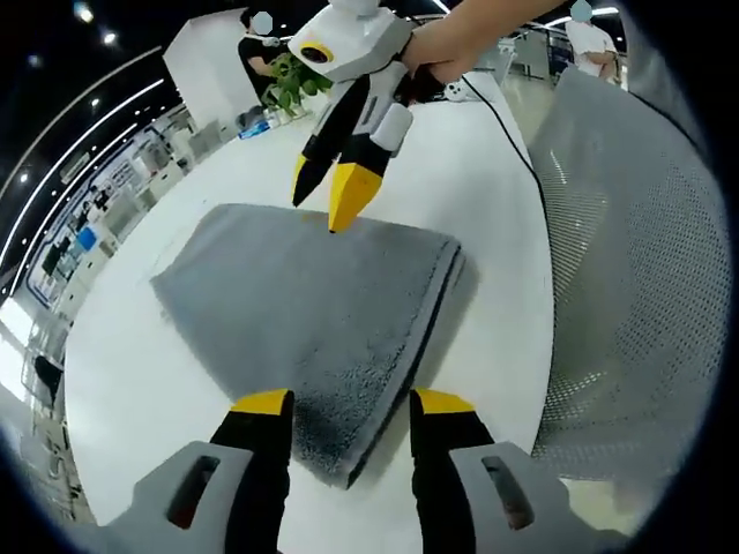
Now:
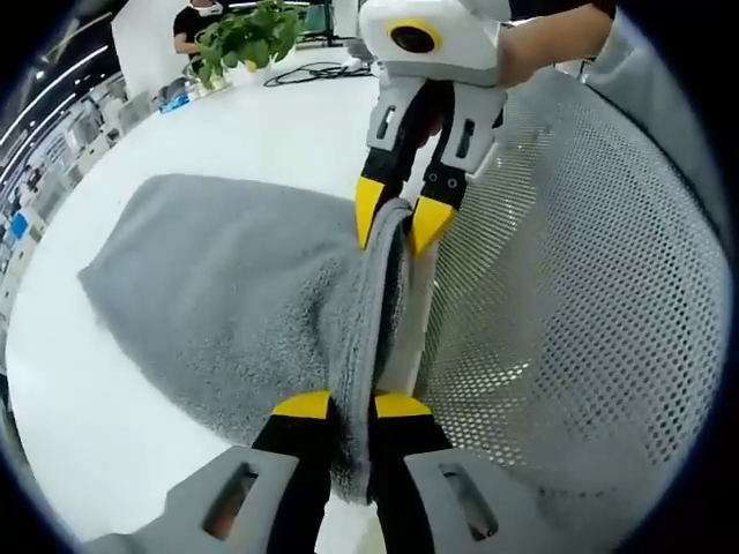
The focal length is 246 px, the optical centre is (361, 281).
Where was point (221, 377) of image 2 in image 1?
[388, 355]
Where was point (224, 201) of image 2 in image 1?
hidden
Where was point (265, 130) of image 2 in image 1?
hidden
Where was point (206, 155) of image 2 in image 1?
hidden
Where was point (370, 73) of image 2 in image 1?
[444, 97]
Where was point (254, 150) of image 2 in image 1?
hidden
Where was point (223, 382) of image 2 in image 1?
[390, 359]
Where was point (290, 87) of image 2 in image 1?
hidden
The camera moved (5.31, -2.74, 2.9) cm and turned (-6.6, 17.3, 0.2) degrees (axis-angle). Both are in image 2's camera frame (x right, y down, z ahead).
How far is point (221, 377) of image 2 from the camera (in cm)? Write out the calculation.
Match in image 1: (388, 355)
Lens distortion: too large to triangulate
Estimated depth: about 11.7 cm
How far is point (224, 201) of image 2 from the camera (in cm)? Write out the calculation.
Match in image 1: hidden, so can't triangulate
Estimated depth: about 19.9 cm
